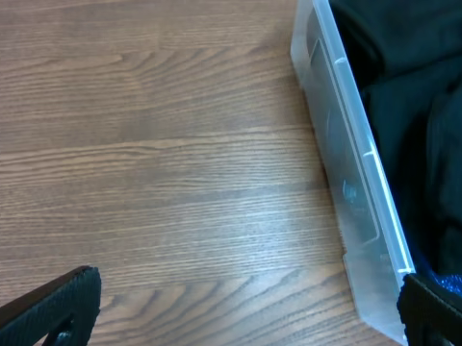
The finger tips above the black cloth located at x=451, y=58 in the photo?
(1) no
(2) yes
1
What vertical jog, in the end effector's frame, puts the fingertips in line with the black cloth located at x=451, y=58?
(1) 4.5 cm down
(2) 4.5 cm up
2
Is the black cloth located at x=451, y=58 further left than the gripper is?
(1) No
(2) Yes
1
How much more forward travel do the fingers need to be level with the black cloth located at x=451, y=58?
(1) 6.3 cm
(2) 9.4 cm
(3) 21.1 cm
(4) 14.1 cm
3
